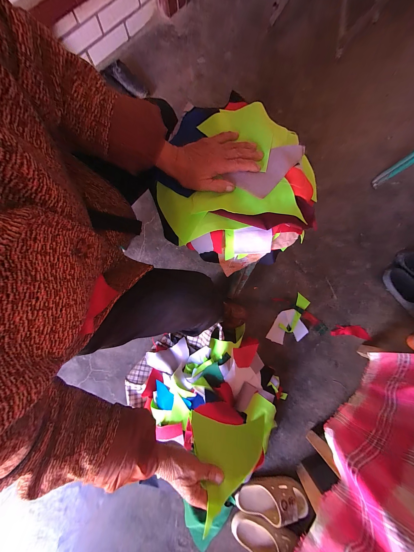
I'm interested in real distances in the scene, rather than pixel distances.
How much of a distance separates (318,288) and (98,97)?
2.684ft

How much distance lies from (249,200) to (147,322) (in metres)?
0.267

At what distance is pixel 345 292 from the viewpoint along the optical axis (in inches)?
30.18

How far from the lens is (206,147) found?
34.3 centimetres

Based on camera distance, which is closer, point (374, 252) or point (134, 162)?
point (134, 162)

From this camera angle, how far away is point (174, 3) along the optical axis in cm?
98.9

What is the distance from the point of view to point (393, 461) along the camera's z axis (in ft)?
1.318

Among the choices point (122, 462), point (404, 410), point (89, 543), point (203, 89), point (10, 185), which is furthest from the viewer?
point (203, 89)

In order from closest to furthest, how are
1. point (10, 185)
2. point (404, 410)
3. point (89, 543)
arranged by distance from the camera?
point (10, 185) → point (404, 410) → point (89, 543)

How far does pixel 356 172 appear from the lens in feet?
2.770

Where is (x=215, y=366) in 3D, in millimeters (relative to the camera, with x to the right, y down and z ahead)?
(27, 278, 609)

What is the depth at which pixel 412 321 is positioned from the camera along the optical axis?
2.395ft

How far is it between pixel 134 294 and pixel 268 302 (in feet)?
1.840

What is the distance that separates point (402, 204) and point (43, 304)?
48.07 inches

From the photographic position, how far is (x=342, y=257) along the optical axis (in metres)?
0.791

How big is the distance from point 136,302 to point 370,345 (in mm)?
835

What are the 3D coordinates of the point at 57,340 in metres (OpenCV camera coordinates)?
(-0.169, 0.073, 0.225)

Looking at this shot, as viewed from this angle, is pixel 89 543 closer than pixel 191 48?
Yes

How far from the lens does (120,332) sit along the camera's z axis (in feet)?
1.112

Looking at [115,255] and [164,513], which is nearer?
[115,255]

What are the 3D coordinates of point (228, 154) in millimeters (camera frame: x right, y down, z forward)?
(37, -210, 345)

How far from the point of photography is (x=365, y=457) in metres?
0.416

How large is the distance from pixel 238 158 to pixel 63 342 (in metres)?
0.372
